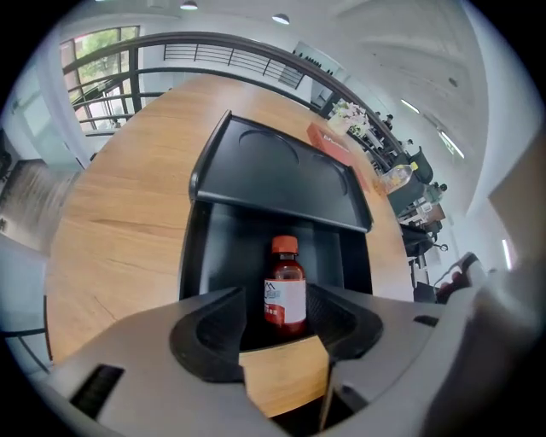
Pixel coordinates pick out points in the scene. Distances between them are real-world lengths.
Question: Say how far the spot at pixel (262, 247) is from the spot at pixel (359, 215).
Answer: 15.8 cm.

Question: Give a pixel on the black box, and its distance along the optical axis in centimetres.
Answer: (213, 247), 14.0 cm

